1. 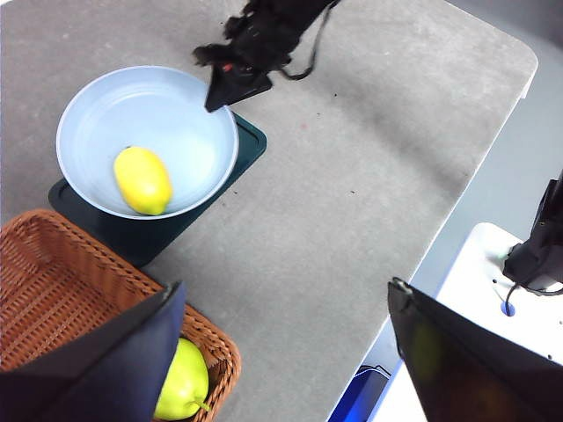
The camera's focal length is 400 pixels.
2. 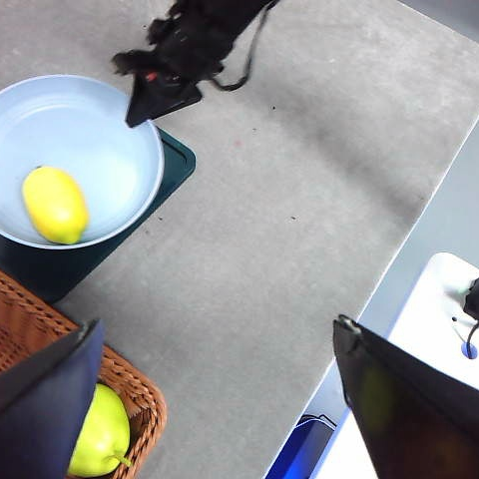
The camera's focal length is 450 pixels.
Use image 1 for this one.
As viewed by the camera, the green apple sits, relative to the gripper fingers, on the left.
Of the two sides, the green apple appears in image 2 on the left.
